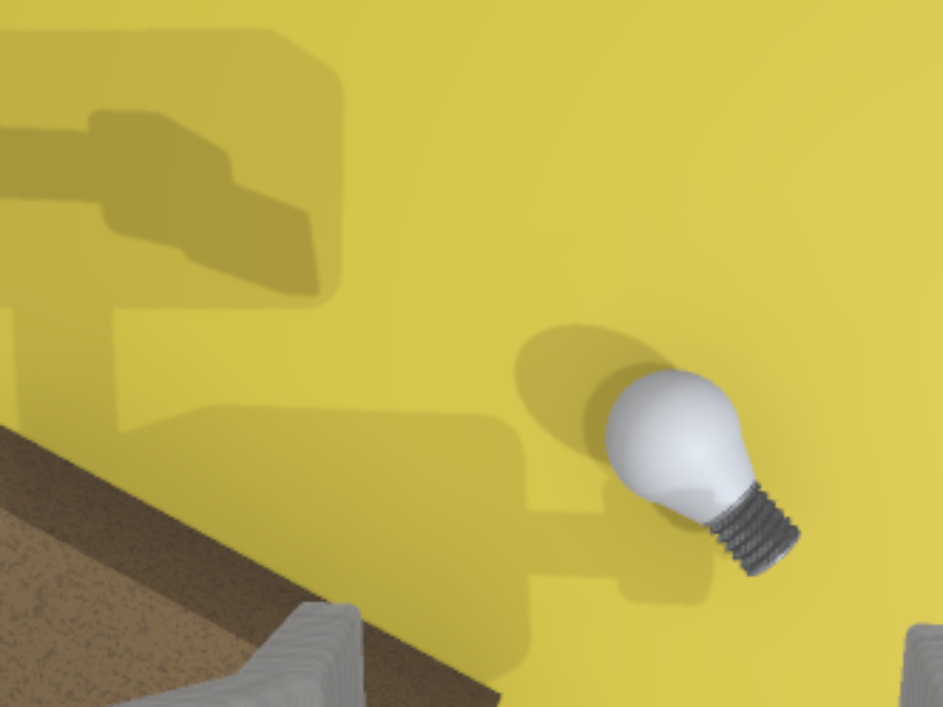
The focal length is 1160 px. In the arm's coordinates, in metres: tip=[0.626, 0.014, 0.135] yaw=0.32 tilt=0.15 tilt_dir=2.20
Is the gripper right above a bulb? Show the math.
Bulb: at (697, 464)
Going straight down, the gripper lands at: (658, 499)
Gap right in the image: about 0.007 m
Gap up in the image: about 0.012 m
Image right, in the arm's axes = (cos(yaw), sin(yaw)) = (cos(0.32), sin(0.32)) = (0.949, 0.315)
Image up, in the arm's axes = (-sin(yaw), cos(yaw)) = (-0.315, 0.949)
Move = gap right * image right + gap up * image up = 0.007 * (0.949, 0.315) + 0.012 * (-0.315, 0.949) = (0.003, 0.014) m
Goal = tip + move = (0.626, 0.014) + (0.003, 0.014) = (0.629, 0.028) m
Distance to move = sqrt(0.003^2 + 0.014^2) = 0.014 m
Lined up (within 0.02 m)? 0.014 < 0.02, so yes
